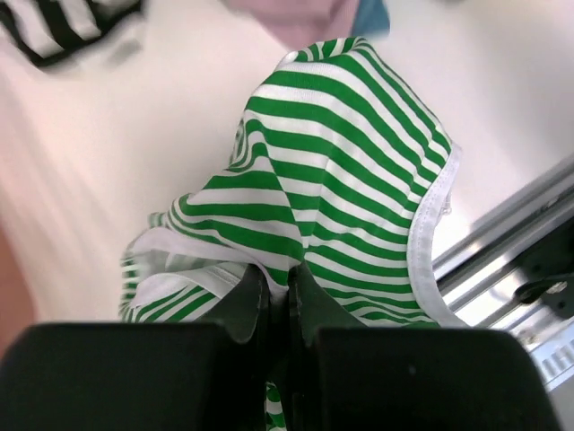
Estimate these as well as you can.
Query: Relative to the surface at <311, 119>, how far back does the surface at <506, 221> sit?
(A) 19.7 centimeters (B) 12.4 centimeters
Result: (A) 19.7 centimeters
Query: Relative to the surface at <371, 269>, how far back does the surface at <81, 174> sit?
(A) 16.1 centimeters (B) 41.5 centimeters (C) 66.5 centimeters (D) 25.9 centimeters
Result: (A) 16.1 centimeters
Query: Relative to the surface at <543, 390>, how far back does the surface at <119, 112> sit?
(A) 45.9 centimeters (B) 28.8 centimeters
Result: (B) 28.8 centimeters
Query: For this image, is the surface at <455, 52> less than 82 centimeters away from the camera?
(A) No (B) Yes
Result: (B) Yes
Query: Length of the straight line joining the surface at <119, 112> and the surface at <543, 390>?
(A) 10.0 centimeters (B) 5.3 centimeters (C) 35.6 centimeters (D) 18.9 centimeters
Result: (C) 35.6 centimeters
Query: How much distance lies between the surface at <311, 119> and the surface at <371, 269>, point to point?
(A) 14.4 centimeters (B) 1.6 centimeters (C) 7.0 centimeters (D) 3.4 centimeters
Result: (C) 7.0 centimeters
